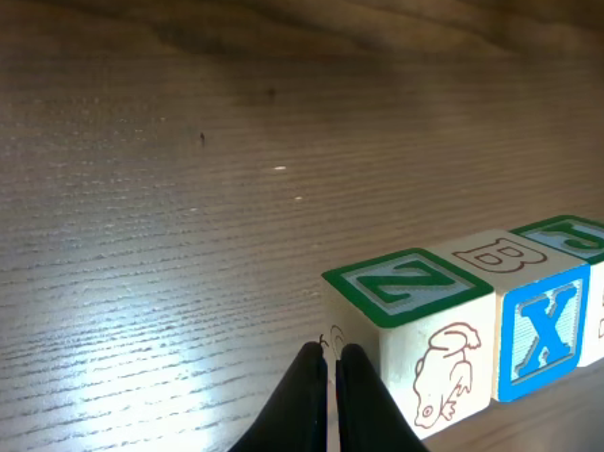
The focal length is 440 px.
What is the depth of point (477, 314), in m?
0.090
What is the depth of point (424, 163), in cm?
24.7
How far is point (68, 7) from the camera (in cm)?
16.3
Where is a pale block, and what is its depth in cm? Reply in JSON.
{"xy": [536, 276], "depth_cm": 9.7}
